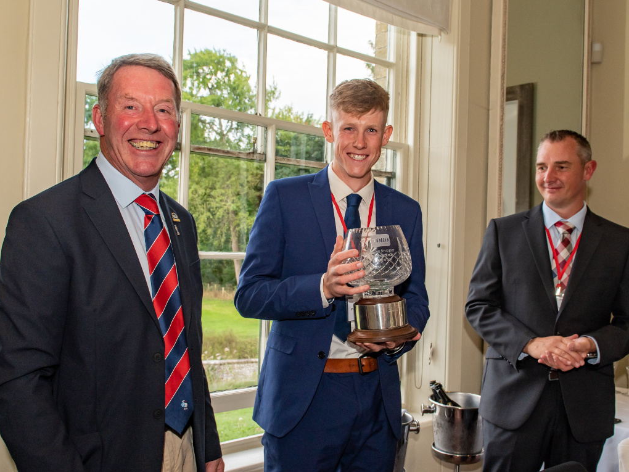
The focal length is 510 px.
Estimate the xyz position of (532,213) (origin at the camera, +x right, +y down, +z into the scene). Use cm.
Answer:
(104, -11, 245)

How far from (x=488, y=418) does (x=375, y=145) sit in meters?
1.34

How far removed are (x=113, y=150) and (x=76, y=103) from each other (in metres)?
0.61

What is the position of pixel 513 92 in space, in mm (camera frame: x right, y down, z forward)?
(1234, -889, 3184)

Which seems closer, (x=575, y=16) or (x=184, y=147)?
(x=184, y=147)

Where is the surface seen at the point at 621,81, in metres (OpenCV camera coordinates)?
(2.34, -1.17, 3.92)

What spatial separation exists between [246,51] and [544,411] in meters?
1.98

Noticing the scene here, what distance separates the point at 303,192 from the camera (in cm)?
167

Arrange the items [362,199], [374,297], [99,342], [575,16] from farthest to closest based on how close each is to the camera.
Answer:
[575,16]
[362,199]
[374,297]
[99,342]

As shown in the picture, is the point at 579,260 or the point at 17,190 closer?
the point at 17,190

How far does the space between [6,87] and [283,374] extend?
1.17 m

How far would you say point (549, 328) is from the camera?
7.21 ft

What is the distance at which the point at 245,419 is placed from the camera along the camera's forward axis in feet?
7.38

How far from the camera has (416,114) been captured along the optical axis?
291 centimetres

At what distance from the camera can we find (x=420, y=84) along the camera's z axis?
293 centimetres

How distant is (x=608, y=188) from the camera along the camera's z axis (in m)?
3.95

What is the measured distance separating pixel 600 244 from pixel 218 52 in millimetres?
1876

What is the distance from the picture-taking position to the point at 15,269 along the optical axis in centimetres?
103

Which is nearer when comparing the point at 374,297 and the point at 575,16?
the point at 374,297

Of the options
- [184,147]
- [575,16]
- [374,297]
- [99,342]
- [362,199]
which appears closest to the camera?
[99,342]

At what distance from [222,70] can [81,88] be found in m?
0.63

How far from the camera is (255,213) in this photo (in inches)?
90.0

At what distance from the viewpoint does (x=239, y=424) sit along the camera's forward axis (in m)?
2.23
